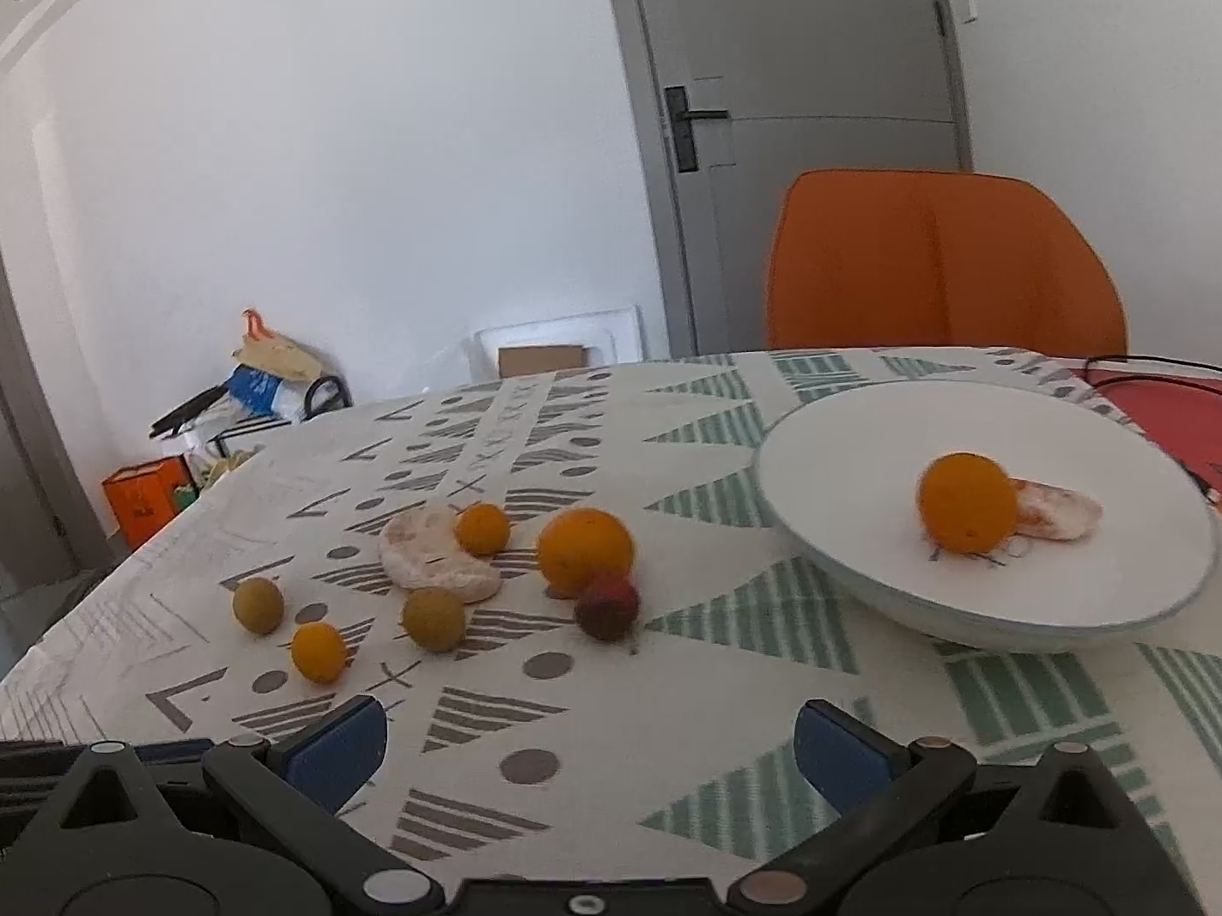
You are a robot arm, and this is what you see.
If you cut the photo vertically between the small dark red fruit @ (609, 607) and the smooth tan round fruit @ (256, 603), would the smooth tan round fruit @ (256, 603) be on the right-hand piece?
no

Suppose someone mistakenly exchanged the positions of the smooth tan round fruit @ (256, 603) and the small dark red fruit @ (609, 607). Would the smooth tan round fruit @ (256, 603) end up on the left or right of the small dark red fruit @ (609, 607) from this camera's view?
right

